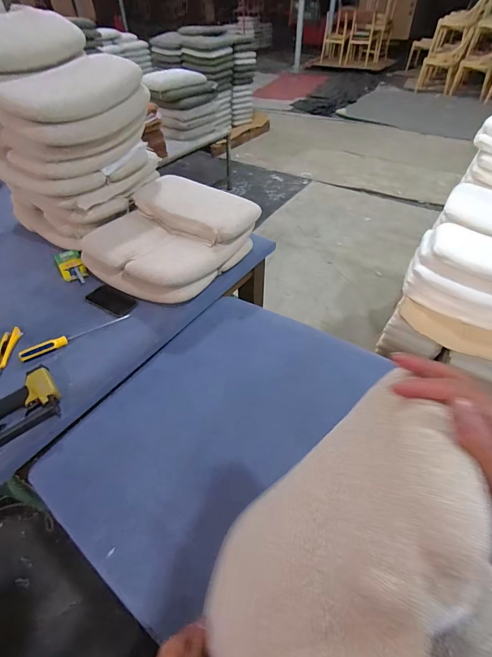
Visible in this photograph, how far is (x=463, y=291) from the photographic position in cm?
109.7

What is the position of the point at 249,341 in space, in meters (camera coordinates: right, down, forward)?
(0.010, 0.036, 0.977)

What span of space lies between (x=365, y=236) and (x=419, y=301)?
171.4cm

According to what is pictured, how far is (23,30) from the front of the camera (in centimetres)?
97.0

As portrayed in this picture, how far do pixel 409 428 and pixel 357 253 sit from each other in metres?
2.604

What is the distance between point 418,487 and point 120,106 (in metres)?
1.242

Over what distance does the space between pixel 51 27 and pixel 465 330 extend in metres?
1.605

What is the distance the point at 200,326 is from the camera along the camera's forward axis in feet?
3.280

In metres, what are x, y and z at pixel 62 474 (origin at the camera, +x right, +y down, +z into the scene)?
(-0.397, 0.315, 0.741)

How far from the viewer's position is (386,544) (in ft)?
0.716

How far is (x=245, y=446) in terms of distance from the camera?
30.46 inches

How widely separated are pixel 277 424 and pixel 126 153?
0.977 m

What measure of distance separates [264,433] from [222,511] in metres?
0.188

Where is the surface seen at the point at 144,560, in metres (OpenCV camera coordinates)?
(-0.185, 0.423, 0.627)

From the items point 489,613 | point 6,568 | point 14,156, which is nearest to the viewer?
point 489,613

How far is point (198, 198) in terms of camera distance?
111.3 cm

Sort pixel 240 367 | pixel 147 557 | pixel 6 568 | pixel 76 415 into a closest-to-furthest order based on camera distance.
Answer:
pixel 147 557, pixel 76 415, pixel 240 367, pixel 6 568

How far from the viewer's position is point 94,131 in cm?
104.3

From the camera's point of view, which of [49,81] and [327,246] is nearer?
[49,81]

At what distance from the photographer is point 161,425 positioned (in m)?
0.795

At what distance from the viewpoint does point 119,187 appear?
117.0cm

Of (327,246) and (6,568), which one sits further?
(327,246)

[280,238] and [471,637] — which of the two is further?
[280,238]
